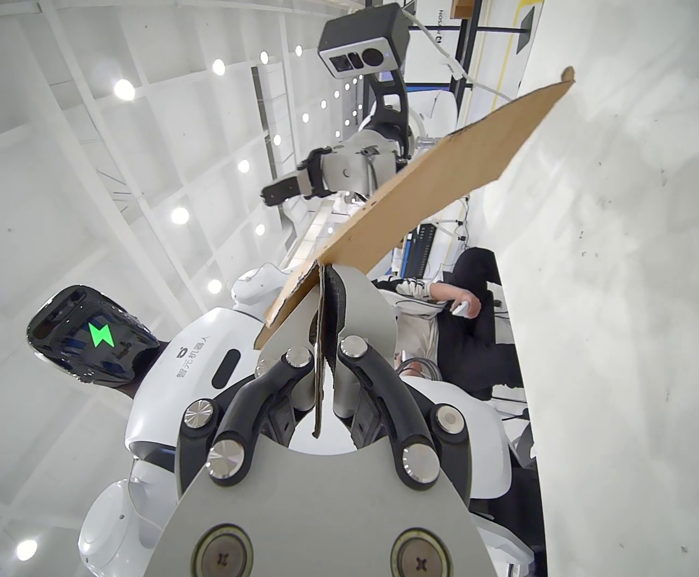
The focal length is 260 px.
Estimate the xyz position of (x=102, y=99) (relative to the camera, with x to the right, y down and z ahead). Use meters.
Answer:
(-2.184, -1.669, 2.272)

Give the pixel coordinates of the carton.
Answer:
[437,165]

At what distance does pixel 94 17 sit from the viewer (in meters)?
2.03

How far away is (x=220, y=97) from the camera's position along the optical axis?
3332mm

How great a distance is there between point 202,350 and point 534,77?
68.0cm

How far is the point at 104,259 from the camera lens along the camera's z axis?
2.41 m

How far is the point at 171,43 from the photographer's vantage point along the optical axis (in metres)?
2.66

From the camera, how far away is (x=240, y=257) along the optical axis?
4.12 meters

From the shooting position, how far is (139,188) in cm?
270.5

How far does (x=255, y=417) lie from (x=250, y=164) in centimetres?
451.4

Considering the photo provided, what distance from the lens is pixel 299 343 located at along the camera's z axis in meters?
0.09

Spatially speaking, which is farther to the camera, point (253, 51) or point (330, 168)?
point (253, 51)

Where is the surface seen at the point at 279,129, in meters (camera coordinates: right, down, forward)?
(-0.969, -2.467, 4.295)

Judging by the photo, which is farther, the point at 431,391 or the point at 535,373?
the point at 431,391

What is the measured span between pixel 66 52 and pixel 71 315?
299.5 cm

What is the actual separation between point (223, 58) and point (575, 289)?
445.0cm

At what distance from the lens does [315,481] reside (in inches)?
2.14

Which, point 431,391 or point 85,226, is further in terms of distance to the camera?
point 85,226
